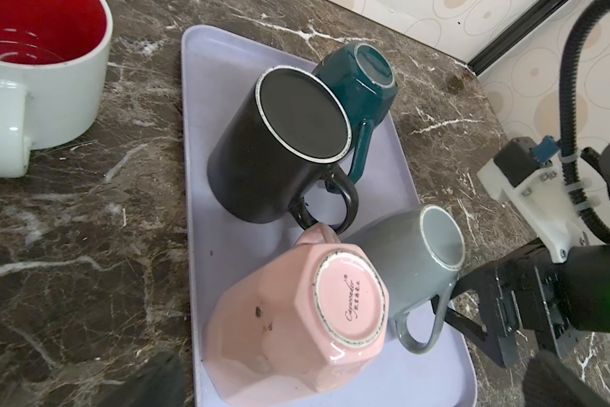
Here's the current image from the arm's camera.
1. Which lies at a greater distance from the gripper's fingertips, the black mug seen at (279,150) or the pale mug seen at (3,16)?
the pale mug
2. Which of these two is closer to the gripper's fingertips: the grey glazed ceramic mug seen at (410,243) or the pink faceted mug seen at (296,325)?
the pink faceted mug
